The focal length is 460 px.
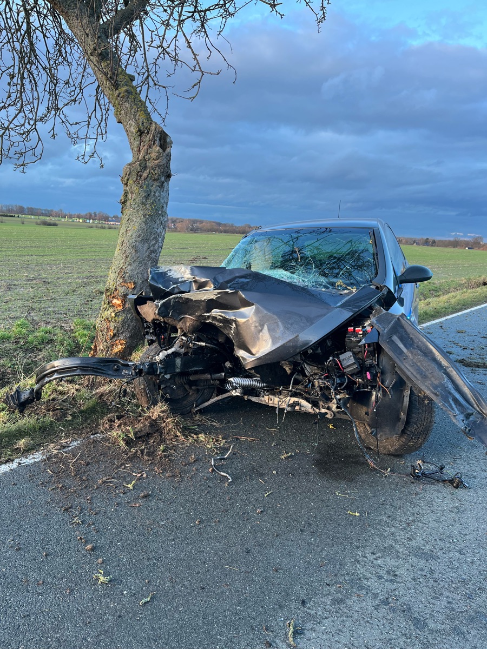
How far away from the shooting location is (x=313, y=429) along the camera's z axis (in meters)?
4.43

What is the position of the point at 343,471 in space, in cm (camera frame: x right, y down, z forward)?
(80, 118, 363)

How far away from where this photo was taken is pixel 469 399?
2.93m

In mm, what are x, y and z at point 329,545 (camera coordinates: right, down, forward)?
(518, 1329, 2730)

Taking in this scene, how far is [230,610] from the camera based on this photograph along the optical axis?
2.21m

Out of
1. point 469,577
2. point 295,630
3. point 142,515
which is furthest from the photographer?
point 142,515

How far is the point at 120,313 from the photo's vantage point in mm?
5473

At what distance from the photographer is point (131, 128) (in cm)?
562

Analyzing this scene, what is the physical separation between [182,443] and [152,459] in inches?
14.4

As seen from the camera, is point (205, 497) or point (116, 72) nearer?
point (205, 497)

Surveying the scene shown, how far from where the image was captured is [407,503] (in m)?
3.21

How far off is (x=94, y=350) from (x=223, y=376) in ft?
7.52

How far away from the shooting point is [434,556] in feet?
8.80

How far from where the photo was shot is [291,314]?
3.20 meters

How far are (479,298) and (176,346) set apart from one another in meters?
13.5

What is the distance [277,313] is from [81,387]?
274 cm

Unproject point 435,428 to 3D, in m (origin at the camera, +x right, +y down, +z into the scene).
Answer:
(1.95, 1.05, 4.61)

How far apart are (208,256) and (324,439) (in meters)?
31.2

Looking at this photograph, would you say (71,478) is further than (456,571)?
Yes

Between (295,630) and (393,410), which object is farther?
(393,410)

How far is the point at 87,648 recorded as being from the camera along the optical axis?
6.49ft

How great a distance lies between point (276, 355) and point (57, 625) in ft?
6.24

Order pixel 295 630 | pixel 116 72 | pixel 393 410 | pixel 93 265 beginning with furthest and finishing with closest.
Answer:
pixel 93 265, pixel 116 72, pixel 393 410, pixel 295 630
